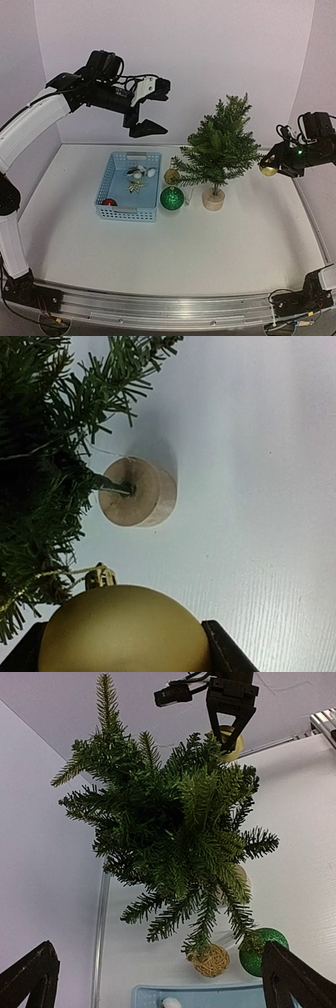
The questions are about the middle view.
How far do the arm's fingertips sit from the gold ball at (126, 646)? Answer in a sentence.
That's about 2.3 cm.
